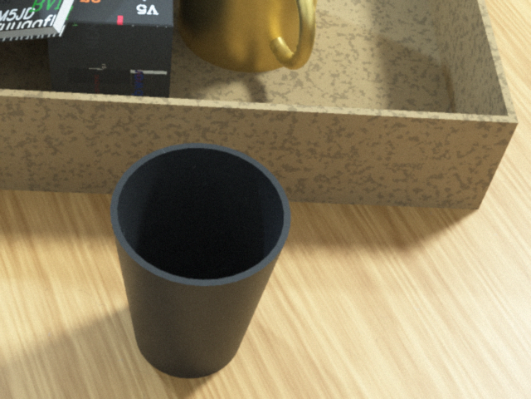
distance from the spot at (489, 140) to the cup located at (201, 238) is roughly 17cm
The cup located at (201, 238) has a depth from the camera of 49cm.
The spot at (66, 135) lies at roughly 51cm from the camera.
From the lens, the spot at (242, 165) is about 45cm away.
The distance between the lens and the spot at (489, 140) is 53cm.
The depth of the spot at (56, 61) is 54cm.
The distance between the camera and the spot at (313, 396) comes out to 49cm.
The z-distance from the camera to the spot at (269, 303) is 52cm.
